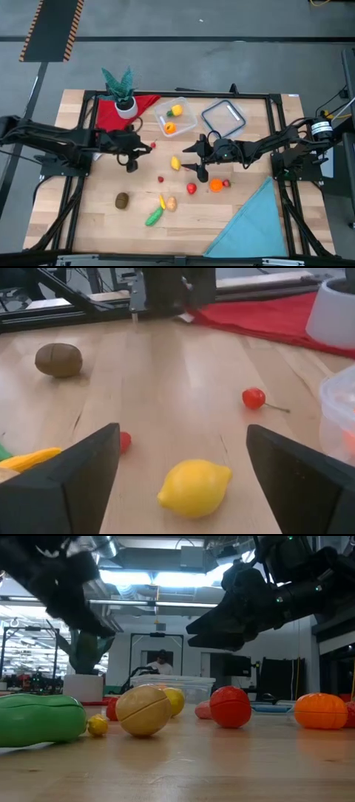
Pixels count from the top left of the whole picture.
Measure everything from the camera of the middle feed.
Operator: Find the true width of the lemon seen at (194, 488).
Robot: 4.6 cm.
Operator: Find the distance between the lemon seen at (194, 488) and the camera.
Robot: 17.7 cm.
